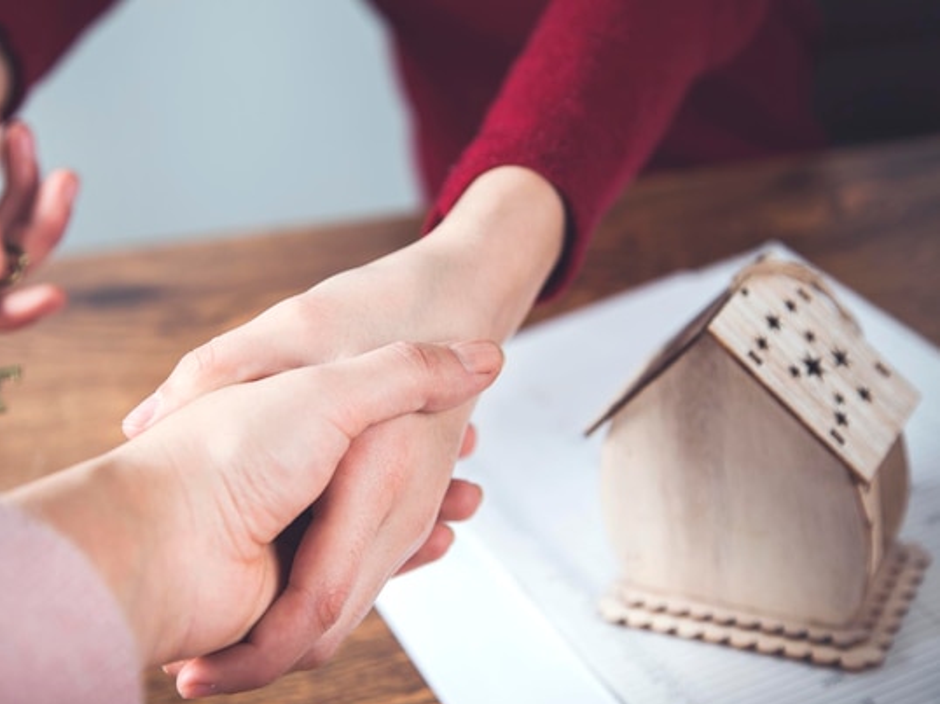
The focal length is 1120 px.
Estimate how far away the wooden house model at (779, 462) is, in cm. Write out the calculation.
Endpoints: (758, 255), (758, 653)
Physical span ~ 15.2 cm
Span in the image = 653 - 255 = 398 px
Distance = focal length * physical span / span in the image = 1120 * 15.2 / 398 = 42.8 cm
